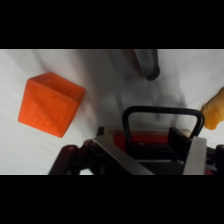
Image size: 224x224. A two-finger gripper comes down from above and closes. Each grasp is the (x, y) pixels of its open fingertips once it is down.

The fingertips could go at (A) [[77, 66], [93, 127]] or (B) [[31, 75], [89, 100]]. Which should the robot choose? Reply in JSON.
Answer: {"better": "B", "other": "slips"}

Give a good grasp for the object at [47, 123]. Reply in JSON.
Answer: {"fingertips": [[26, 80], [86, 117]]}

